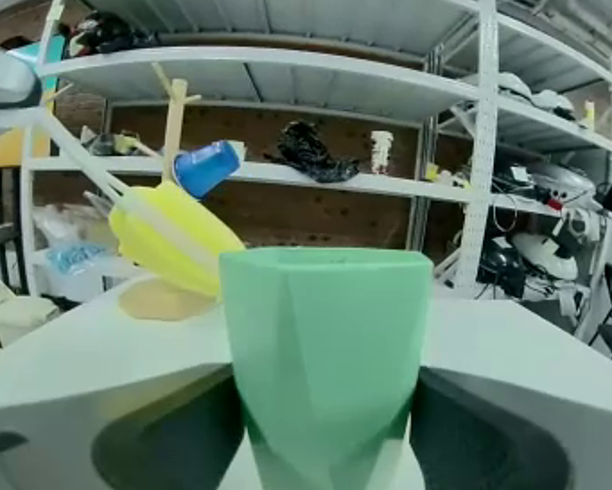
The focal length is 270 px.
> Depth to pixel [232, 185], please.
162.0 centimeters
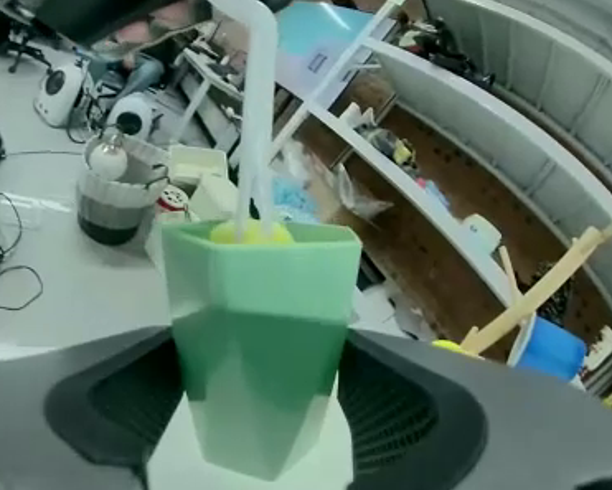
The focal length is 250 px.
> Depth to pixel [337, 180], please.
113.7 centimeters
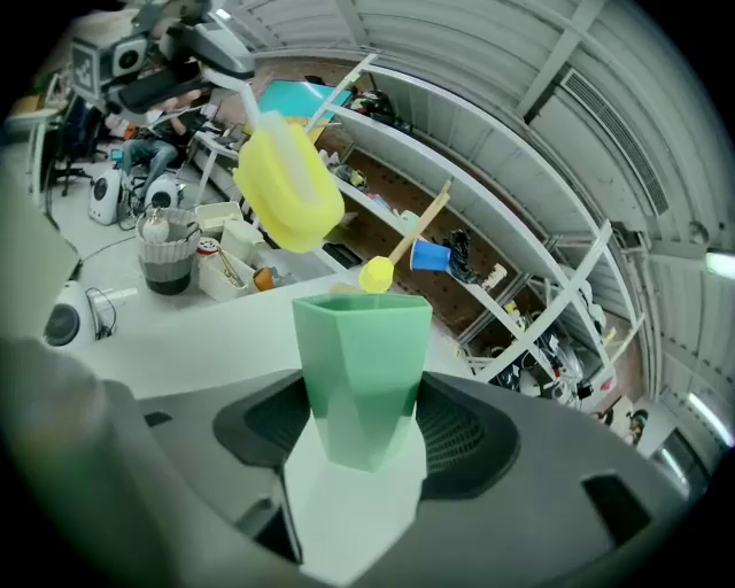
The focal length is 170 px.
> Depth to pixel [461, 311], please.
154.7 centimeters
